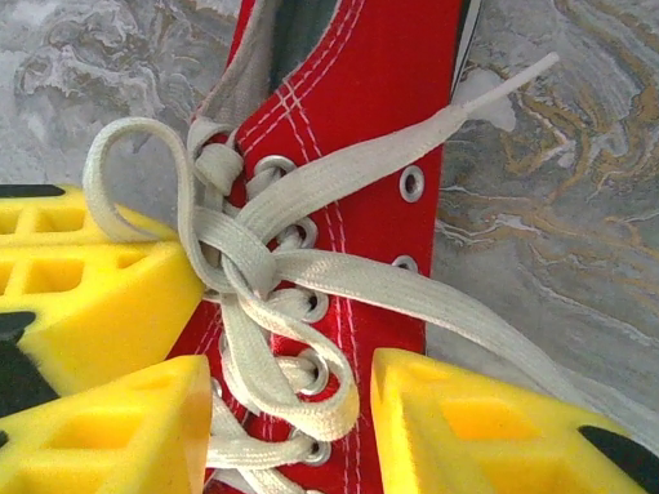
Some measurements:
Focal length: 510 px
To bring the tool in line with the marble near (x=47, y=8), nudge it left.
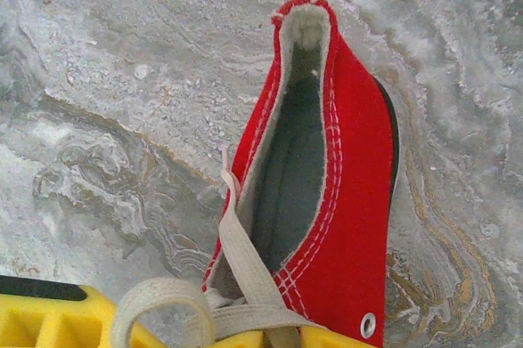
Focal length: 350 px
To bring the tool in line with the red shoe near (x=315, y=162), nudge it right.
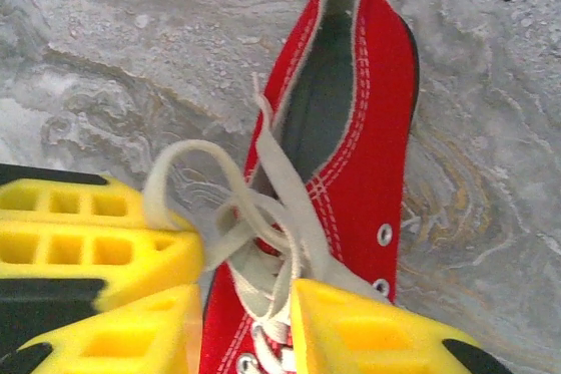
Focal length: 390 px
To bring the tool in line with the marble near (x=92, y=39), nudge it left.
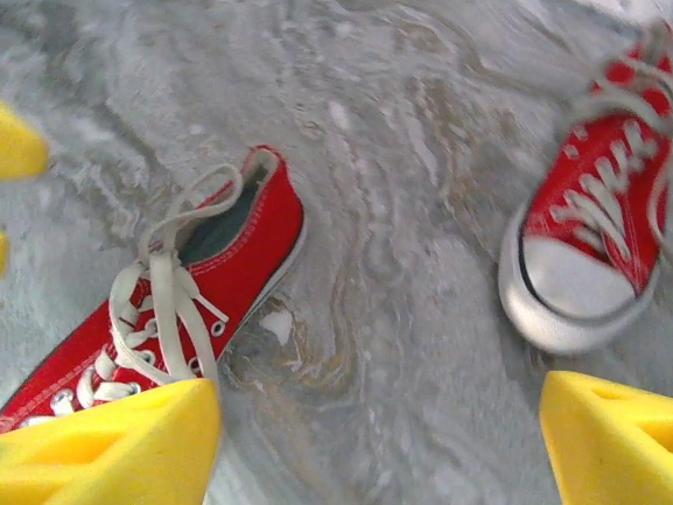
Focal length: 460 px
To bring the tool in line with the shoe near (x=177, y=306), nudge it left.
